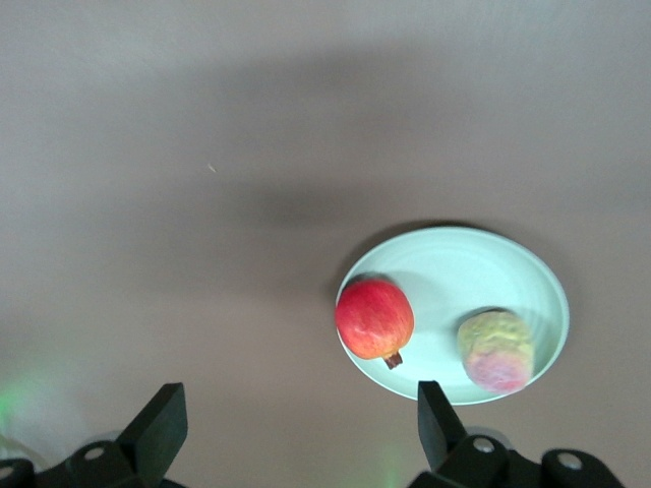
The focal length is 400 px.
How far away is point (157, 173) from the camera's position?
406mm

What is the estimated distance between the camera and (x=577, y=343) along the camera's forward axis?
1.296 ft

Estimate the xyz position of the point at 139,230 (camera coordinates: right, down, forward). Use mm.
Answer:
(-214, -17, 446)

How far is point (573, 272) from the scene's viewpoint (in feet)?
1.181

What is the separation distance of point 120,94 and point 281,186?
0.580 ft

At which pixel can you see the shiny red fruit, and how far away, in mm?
(374,317), 366 mm

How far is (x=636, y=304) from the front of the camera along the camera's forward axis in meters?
0.361

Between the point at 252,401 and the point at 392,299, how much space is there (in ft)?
0.965

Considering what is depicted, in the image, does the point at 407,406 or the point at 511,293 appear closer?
the point at 511,293

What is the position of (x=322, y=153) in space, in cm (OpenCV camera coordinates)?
(-0.5, -8.4, 35.8)

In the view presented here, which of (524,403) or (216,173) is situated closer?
(216,173)

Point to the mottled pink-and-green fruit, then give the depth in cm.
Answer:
(495, 351), 35.4 cm

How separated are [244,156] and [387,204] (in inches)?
5.64

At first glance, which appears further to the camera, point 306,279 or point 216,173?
point 306,279

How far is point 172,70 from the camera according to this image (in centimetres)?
35.2

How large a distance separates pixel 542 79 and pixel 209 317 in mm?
424

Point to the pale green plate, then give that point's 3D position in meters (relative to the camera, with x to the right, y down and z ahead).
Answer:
[458,265], at (0.125, 0.019, 0.378)

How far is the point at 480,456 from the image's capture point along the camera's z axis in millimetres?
99

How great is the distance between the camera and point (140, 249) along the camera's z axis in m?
0.460

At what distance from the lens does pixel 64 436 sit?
71.8 cm
